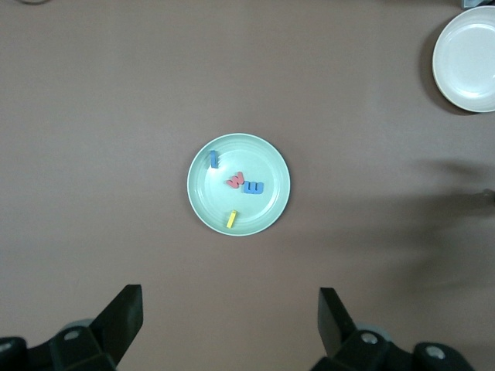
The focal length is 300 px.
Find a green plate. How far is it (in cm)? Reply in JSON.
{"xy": [246, 154], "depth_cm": 59.5}
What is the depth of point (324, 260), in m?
0.616
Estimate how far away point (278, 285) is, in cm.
61.9
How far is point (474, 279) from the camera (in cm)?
62.1
